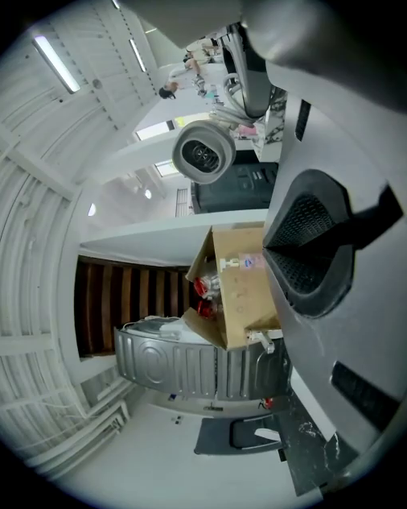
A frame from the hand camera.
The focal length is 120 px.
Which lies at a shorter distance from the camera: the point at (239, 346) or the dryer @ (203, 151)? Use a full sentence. Of the point at (239, 346) and the dryer @ (203, 151), the lower depth value goes to the dryer @ (203, 151).
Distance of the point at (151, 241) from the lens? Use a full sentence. Seen from the camera, the point at (151, 241) lies at a depth of 109.9cm.
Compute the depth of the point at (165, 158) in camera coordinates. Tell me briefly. The point at (165, 158) sits 106.4cm from the camera.
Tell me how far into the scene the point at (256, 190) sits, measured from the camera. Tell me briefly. The depth of the point at (256, 190) is 92.2cm.
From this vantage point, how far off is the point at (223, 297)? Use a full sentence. The distance between the lens and the point at (223, 297) is 47.7cm.
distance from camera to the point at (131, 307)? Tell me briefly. Measured from the camera, the point at (131, 307) is 153.1cm away.
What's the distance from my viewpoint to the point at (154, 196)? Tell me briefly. Measured from the camera, the point at (154, 196) is 574.0cm away.
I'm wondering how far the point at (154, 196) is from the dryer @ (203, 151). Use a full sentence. The real-world distance between the dryer @ (203, 151) and the point at (154, 196) is approximately 686.6cm.
